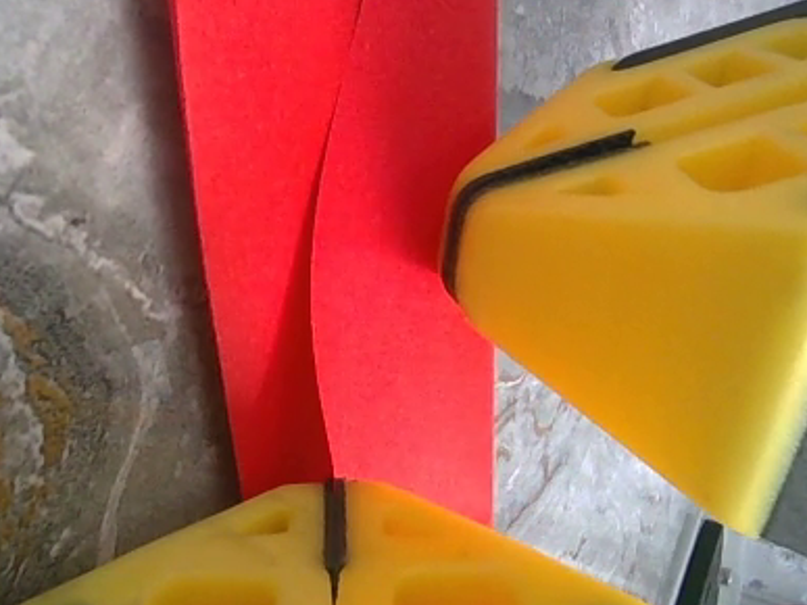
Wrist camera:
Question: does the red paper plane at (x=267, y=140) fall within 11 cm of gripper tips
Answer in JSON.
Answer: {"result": true}

